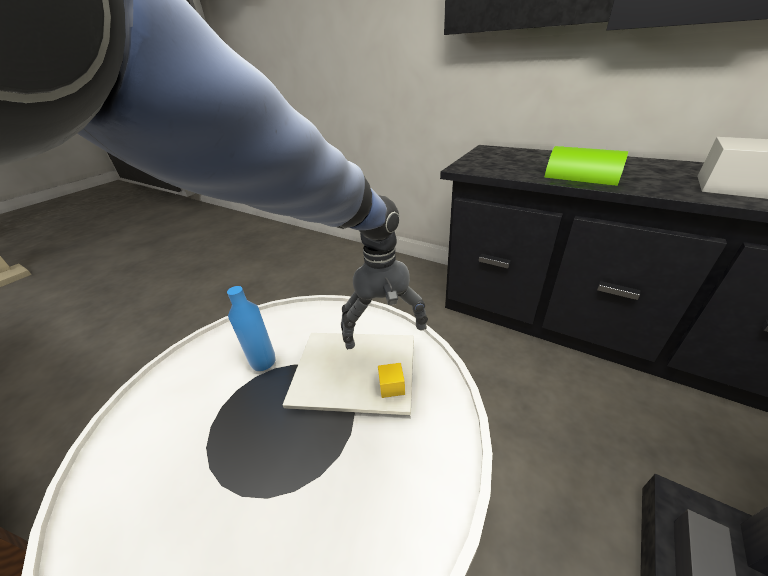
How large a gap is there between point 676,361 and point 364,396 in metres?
1.617

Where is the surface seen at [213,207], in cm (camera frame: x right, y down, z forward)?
(-205.0, -96.8, 402.1)

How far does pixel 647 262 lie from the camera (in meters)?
1.430

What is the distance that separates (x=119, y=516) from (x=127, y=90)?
0.889 m

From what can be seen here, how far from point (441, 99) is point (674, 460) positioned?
7.178ft

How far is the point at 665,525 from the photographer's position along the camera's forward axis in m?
1.107

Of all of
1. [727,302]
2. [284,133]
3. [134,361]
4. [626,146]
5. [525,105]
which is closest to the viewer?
[284,133]

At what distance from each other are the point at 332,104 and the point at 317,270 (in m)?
1.270

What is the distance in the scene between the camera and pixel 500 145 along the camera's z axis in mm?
2047

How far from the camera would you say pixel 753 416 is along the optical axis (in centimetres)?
151.4

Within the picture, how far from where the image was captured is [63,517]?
26.92 inches

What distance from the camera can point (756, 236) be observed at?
1.231 m

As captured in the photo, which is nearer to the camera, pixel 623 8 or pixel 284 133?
pixel 284 133

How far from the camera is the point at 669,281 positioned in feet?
4.669

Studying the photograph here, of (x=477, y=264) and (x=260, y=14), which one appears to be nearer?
(x=477, y=264)

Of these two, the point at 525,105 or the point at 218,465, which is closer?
the point at 218,465

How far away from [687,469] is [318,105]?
119.39 inches

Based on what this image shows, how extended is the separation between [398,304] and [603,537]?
152.7cm

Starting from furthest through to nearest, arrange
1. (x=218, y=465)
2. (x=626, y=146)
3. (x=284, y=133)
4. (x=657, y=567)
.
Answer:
1. (x=626, y=146)
2. (x=657, y=567)
3. (x=218, y=465)
4. (x=284, y=133)

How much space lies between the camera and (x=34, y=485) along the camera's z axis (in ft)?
4.786

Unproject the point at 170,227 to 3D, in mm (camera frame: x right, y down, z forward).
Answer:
(-2310, -655, 3618)

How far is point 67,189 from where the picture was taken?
15.630 feet

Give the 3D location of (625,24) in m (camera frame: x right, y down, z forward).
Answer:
(0.991, -1.082, 1.373)
